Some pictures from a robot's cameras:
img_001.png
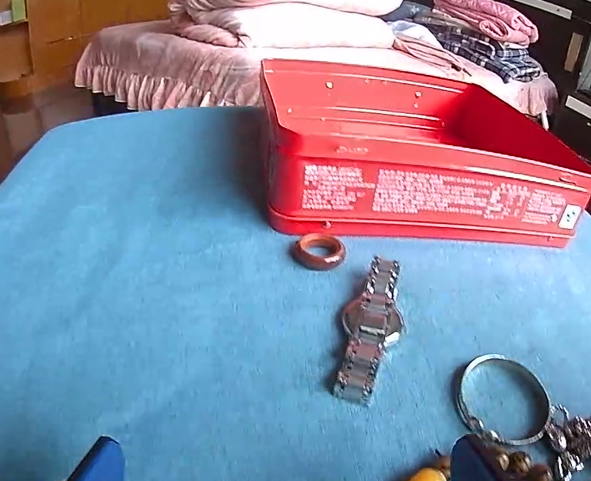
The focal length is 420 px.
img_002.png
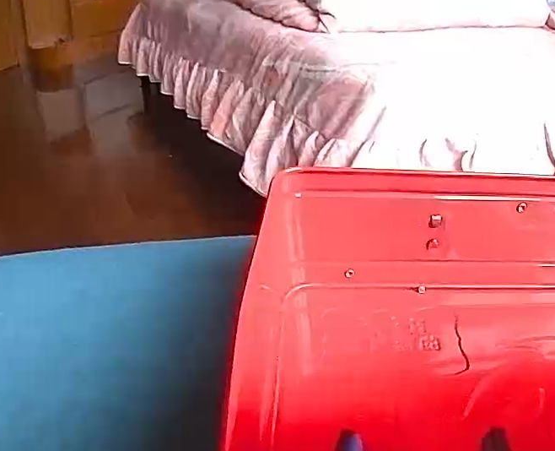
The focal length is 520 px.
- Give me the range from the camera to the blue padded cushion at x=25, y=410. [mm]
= 211
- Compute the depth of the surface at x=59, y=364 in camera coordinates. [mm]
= 233
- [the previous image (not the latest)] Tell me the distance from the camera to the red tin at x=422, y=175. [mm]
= 246
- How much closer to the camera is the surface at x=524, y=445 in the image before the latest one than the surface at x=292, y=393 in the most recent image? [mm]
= 59
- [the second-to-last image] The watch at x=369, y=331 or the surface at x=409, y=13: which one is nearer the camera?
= watch at x=369, y=331
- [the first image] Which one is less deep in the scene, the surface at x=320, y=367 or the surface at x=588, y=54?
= surface at x=320, y=367
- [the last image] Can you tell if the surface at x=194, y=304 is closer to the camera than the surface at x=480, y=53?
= yes
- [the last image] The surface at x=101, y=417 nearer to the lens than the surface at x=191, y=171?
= yes
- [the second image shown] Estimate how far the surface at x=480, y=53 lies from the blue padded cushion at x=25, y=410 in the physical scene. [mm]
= 911
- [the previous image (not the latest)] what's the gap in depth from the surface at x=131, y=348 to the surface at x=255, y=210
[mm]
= 103
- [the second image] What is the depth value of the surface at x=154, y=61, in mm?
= 1706
